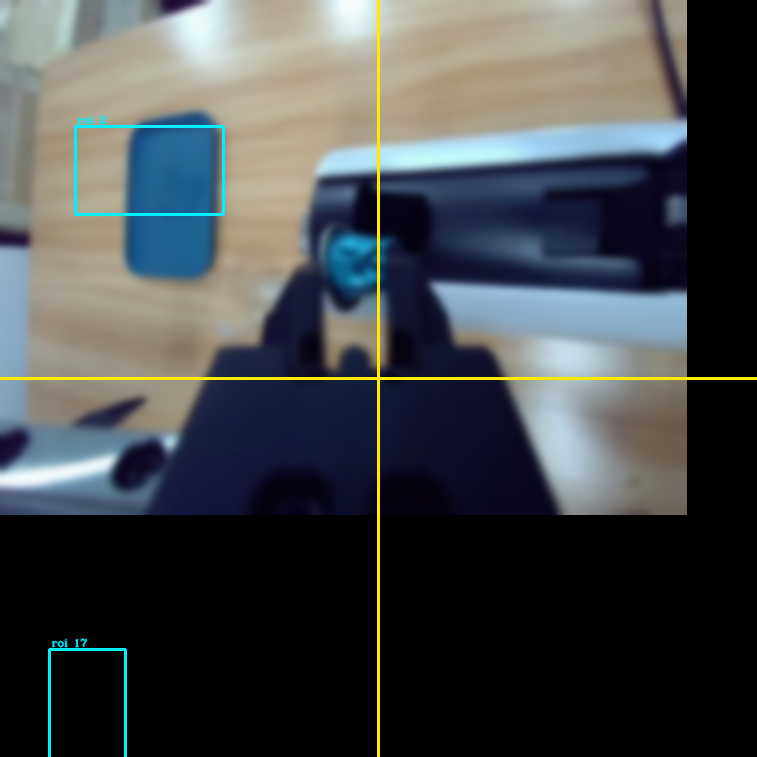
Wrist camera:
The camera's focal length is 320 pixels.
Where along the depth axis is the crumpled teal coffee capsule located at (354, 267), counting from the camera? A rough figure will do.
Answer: about 12 centimetres
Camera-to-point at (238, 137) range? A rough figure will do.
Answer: about 45 centimetres
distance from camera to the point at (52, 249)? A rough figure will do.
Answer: about 60 centimetres
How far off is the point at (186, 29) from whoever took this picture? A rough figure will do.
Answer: about 49 centimetres
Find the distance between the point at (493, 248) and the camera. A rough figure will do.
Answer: about 13 centimetres
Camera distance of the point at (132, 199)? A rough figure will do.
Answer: about 52 centimetres
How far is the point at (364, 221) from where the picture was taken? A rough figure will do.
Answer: about 15 centimetres
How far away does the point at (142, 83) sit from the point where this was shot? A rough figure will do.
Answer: about 52 centimetres
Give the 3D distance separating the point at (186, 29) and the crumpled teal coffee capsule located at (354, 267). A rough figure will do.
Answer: about 59 centimetres
